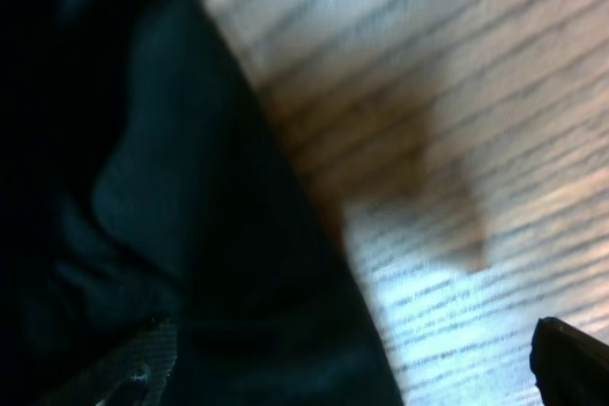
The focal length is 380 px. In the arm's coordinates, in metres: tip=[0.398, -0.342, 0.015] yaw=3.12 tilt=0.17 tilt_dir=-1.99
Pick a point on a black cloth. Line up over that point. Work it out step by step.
Black cloth: at (153, 221)
Where the gripper would land: (349, 292)
Error right in the image ≈ -0.054 m
Error up in the image ≈ 0.022 m
Image right, in the arm's axes = (cos(yaw), sin(yaw)) = (cos(3.12), sin(3.12)) = (-1.000, 0.022)
Image up, in the arm's axes = (-sin(yaw), cos(yaw)) = (-0.022, -1.000)
Move = error right × image right + error up × image up = -0.054 × (-1.000, 0.022) + 0.022 × (-0.022, -1.000) = (0.054, -0.023) m
Target = tip + move = (0.398, -0.342) + (0.054, -0.023) = (0.452, -0.365) m
Distance to move = √(0.054² + (-0.023)²) = 0.059 m
Lined up already (within 0.02 m)? 0.059 ≥ 0.02, so no
